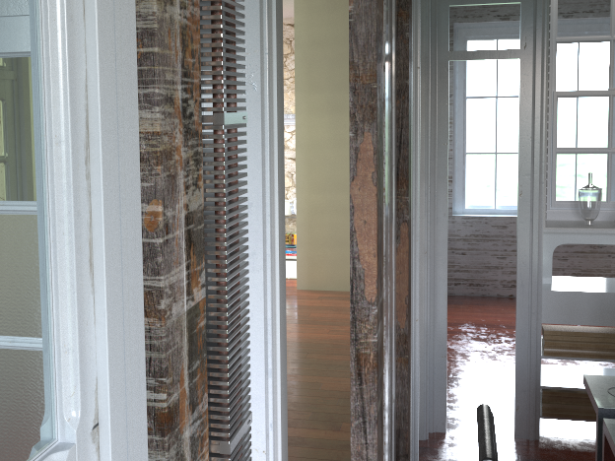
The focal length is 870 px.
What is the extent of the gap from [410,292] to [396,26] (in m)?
1.07

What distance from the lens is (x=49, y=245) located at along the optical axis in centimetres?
71

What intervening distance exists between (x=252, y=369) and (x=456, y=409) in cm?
330

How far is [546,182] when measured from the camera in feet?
16.1

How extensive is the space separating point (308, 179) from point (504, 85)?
2.12 meters

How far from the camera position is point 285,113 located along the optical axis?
10945 mm

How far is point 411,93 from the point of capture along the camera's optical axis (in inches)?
139

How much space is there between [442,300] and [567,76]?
4.87ft

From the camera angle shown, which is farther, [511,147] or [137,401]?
[511,147]

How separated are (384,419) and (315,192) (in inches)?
238

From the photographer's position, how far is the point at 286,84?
10898 millimetres

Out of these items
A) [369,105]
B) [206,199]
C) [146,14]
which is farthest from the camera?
[369,105]

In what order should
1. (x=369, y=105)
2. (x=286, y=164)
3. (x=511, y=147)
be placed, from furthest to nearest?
(x=286, y=164) → (x=511, y=147) → (x=369, y=105)

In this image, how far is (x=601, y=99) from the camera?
513 centimetres

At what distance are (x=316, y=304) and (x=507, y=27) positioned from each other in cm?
414

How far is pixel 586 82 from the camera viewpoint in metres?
5.13

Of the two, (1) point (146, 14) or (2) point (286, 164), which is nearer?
(1) point (146, 14)

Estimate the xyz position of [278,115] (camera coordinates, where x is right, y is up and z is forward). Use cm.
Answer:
(-8, 33, 249)

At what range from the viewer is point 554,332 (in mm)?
5025

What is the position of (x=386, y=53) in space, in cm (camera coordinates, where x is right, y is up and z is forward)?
(26, 58, 288)

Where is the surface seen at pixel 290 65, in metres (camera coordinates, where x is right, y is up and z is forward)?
(-0.22, 2.06, 10.85)

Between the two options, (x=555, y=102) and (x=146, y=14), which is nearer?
(x=146, y=14)

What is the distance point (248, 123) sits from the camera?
2455 millimetres
